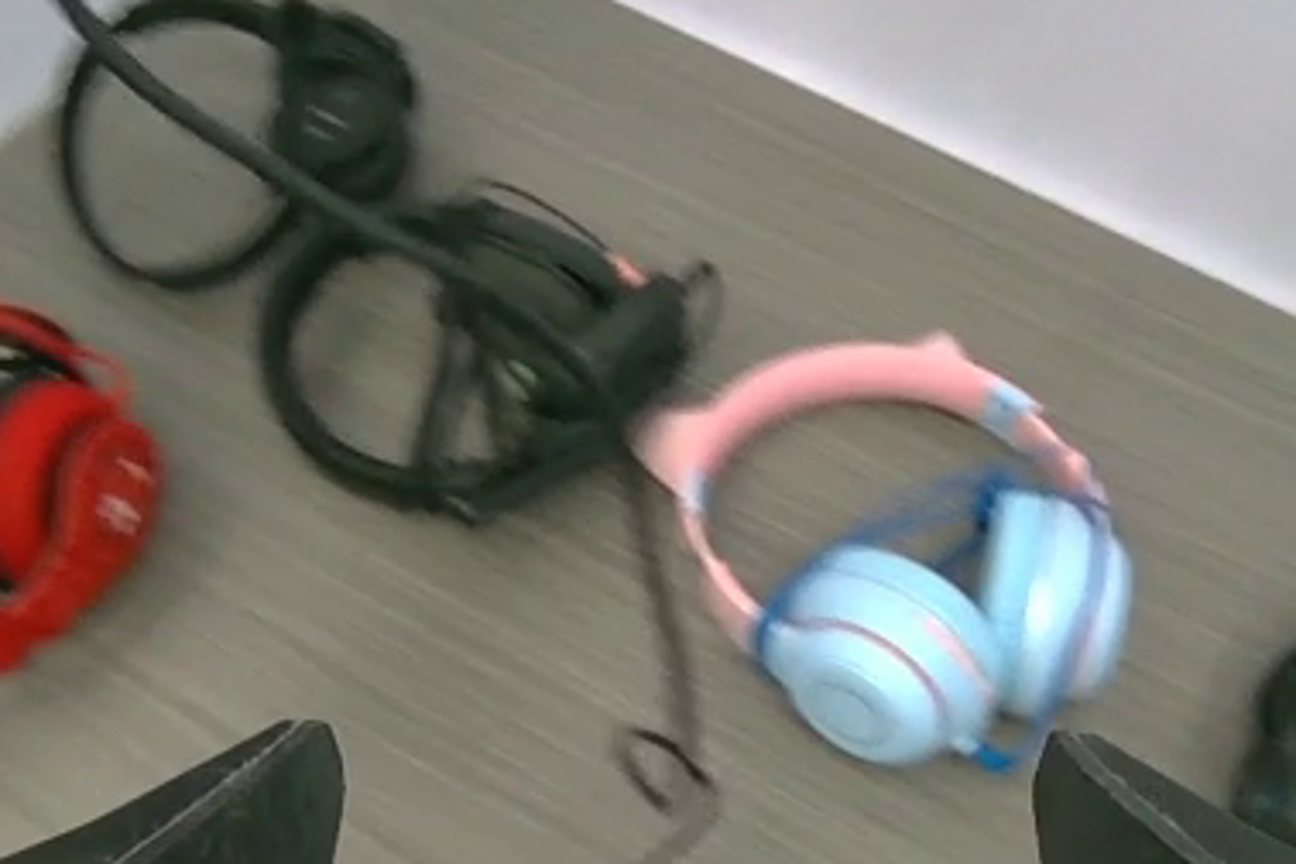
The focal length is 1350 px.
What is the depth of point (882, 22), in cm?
70.7
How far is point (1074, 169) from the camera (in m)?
0.709
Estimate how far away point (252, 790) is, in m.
0.123
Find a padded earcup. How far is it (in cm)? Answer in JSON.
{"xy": [879, 649], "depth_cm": 49.6}
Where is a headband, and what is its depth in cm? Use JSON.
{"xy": [687, 444], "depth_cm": 59.6}
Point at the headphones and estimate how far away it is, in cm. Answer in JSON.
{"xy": [39, 461], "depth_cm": 50.9}
